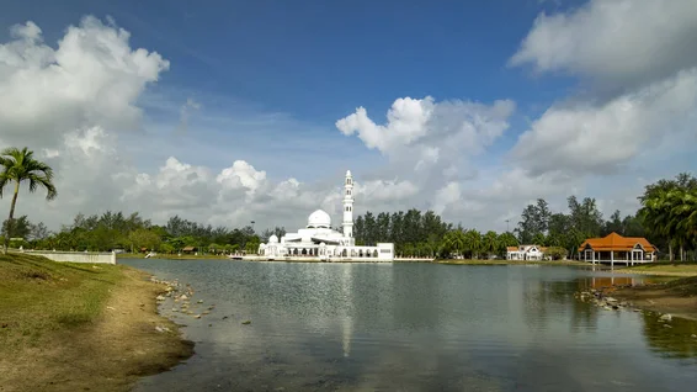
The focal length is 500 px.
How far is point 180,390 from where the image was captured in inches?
571

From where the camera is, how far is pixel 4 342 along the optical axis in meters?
15.4

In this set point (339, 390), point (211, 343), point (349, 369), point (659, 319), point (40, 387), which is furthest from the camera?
point (659, 319)

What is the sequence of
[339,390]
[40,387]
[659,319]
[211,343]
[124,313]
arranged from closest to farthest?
[40,387] < [339,390] < [211,343] < [124,313] < [659,319]

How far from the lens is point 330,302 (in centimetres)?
3989

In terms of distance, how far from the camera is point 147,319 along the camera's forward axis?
26011 mm

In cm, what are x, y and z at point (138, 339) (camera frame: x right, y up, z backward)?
(-862, -589, -2022)

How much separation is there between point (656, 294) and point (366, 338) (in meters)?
31.0

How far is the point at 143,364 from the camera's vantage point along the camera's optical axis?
1678cm

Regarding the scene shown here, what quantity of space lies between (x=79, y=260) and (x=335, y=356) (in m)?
46.9

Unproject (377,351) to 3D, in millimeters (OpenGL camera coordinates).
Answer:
(1234, -6674, -21265)

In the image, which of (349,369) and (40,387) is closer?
(40,387)

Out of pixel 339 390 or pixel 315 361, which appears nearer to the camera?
pixel 339 390

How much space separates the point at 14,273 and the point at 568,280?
66.2 metres

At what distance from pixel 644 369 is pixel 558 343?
16.7 feet

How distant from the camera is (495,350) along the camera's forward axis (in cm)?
2198

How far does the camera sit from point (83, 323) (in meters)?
20.6

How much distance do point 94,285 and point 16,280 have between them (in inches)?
327

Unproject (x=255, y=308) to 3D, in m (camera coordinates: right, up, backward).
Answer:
(-6.61, -8.01, -35.12)

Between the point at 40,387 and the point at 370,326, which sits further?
the point at 370,326

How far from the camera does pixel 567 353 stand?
21550 millimetres

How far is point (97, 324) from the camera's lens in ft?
69.6

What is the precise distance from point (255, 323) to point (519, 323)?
15698 millimetres
